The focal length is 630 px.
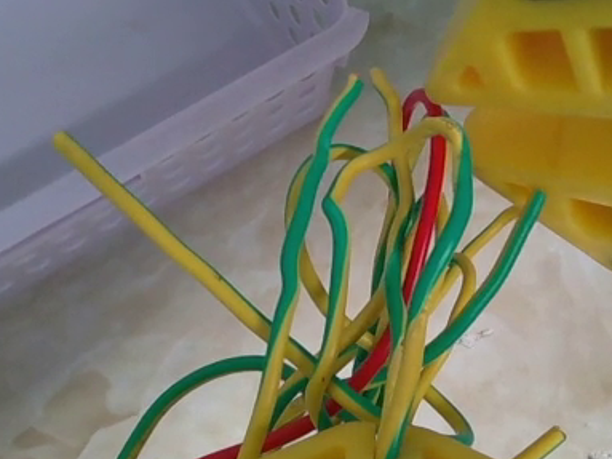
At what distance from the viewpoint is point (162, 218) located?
0.272 metres

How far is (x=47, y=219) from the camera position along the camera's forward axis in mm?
187

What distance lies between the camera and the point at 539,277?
26.8cm

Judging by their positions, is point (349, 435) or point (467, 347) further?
point (467, 347)

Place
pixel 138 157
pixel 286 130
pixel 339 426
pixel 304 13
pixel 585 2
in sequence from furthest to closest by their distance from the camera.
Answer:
pixel 286 130 > pixel 304 13 > pixel 138 157 > pixel 339 426 > pixel 585 2

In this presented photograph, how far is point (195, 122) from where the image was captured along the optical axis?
195mm

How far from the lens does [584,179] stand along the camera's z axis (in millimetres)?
99

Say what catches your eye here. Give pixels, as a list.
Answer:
- cables [390,242]

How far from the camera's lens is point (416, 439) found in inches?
3.31

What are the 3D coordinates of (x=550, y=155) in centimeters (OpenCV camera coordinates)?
(4.3, -1.3, 10.6)

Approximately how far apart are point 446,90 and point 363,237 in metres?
0.173

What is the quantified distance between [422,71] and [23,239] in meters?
0.189

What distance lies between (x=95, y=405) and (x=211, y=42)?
0.163 meters

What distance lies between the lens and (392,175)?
110mm

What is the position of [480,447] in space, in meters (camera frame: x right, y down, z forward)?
(0.071, 0.088, 0.249)

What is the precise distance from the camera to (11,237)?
185mm

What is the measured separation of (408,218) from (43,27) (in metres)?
0.248

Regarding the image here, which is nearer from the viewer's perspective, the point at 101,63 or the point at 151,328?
the point at 151,328
